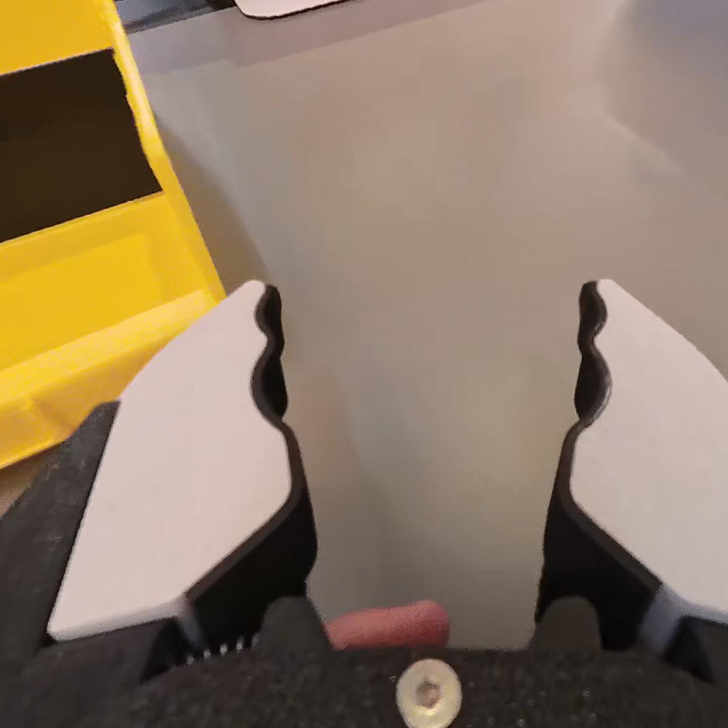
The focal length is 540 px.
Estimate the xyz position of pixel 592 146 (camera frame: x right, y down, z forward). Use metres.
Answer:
(0.129, -0.123, 0.275)

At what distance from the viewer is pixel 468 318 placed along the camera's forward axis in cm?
22.6

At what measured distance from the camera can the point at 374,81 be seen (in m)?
0.349

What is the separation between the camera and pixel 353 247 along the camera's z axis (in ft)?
0.859

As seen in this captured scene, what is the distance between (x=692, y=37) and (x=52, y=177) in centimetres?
39.9

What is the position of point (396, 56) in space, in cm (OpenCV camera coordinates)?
(2.5, -22.1, 36.5)

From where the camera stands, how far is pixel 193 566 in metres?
0.069

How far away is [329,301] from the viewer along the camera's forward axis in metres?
0.246

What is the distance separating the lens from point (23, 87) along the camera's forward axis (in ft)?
0.794

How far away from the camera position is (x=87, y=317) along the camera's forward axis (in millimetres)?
262

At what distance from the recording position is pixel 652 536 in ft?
0.212

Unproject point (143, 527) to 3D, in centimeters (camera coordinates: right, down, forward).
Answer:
(-2.7, 2.0, 7.5)

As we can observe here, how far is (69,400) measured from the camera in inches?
7.32
